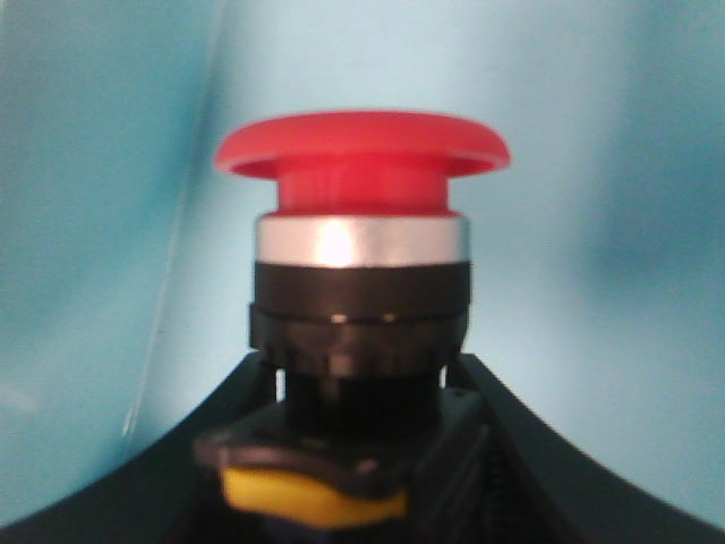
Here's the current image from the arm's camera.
ok so the point at <58, 25> and the point at <225, 147>, which one is further away from the camera in this shot The point at <58, 25>.
Which has the larger distance to the camera, the point at <420, 137> or the point at <680, 391>? The point at <680, 391>.
Give me the range from the camera to the point at <625, 81>. Give it in centimetres. Roughly 22.0 cm.
What is the depth value of the point at <213, 257>? Give it in centimetres. Roughly 22.4 cm.
How far away does the point at <681, 321> sit from the point where this was shot? Give it in centimetres. Roughly 21.7 cm.
